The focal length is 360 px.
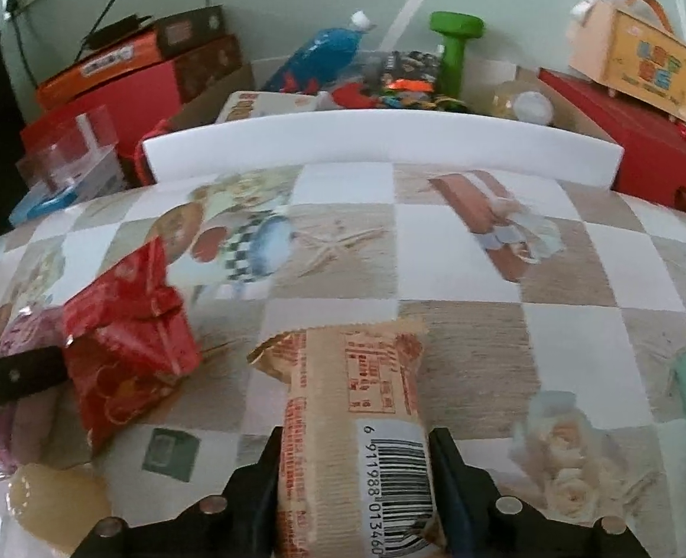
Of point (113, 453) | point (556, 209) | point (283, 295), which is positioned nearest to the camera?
point (113, 453)

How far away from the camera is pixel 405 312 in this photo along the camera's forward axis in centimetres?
15.9

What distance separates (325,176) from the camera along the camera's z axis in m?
0.231

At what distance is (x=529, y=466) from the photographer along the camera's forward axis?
0.351ft

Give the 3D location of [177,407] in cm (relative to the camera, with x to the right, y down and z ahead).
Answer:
(-7.0, 5.1, 13.5)

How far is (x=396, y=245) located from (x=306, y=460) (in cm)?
12.5

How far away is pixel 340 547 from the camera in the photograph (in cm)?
6.7

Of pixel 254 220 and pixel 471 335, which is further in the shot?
pixel 254 220

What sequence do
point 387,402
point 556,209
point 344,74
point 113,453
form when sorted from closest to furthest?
point 387,402, point 113,453, point 556,209, point 344,74

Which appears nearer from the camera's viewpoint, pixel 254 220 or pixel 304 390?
pixel 304 390

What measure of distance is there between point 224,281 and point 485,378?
13.1cm

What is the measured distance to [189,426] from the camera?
0.129 m

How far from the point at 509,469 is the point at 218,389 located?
11.9 cm

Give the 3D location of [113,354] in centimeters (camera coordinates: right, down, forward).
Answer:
(-8.6, 2.4, 11.4)

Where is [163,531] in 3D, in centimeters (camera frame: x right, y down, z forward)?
(-4.2, 5.5, 6.0)

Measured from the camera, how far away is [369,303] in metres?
0.163

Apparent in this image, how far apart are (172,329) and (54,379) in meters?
0.079

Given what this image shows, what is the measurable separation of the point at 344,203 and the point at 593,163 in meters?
0.212

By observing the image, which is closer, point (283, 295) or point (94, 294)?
point (94, 294)

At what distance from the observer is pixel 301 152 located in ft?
0.869

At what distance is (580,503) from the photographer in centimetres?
9.3

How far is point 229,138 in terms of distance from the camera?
0.863ft

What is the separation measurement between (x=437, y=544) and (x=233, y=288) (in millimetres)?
144
